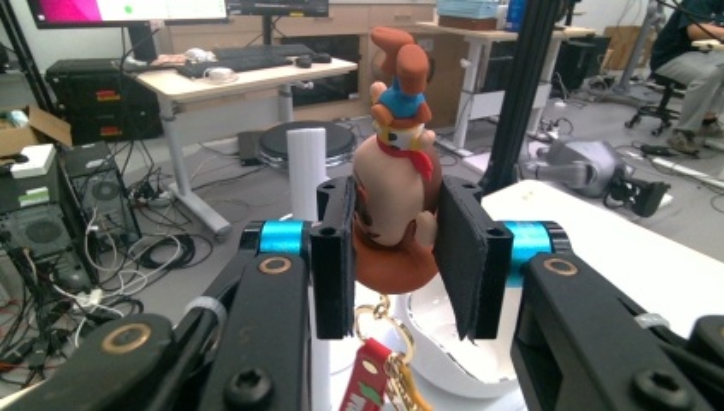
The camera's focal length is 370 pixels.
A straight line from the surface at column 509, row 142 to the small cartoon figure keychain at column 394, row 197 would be fifty-four inches long.
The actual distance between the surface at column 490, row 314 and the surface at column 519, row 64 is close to fifty-three inches.
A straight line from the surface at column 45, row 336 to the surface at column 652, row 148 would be one hundred thirty-one inches long.
